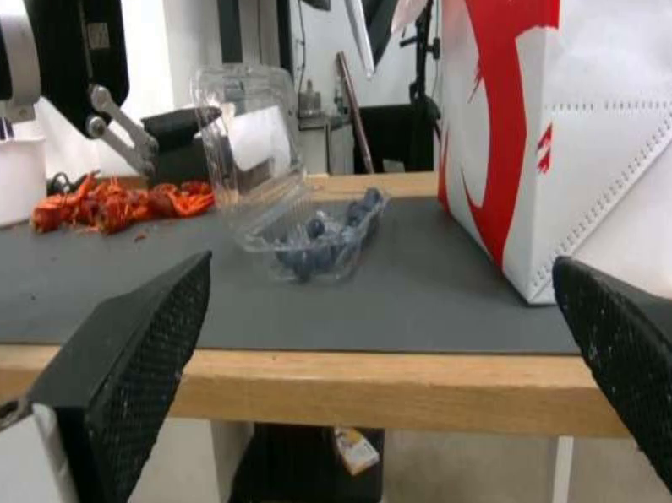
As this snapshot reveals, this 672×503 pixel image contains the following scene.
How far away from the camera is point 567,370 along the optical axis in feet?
0.664

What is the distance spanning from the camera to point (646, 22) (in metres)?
0.233

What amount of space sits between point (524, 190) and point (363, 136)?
2.431m

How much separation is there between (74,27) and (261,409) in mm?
190

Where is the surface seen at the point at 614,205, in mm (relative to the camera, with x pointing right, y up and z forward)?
(173, 21, 249)

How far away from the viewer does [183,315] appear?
102 mm

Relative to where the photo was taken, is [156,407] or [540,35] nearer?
[156,407]

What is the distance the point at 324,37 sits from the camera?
2.637 metres

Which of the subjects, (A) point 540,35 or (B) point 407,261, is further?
(B) point 407,261

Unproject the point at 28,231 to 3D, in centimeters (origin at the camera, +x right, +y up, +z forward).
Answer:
(-41.8, 2.0, 56.2)

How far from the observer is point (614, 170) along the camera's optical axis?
245 millimetres

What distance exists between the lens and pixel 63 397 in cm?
6.8

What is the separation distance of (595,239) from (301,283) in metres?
0.208

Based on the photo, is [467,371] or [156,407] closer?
[156,407]

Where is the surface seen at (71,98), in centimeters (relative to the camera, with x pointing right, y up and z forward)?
(-15.5, 6.7, 24.1)

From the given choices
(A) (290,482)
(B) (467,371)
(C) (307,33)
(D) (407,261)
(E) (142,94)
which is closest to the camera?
(B) (467,371)

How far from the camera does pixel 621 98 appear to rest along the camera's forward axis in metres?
0.239

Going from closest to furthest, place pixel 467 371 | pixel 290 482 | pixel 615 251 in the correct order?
1. pixel 467 371
2. pixel 615 251
3. pixel 290 482

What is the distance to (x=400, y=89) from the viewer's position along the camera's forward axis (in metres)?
2.754

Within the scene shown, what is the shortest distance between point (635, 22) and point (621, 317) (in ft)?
0.696

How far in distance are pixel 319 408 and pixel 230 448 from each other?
1.068m

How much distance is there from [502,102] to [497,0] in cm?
5.3

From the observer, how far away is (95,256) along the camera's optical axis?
0.446m
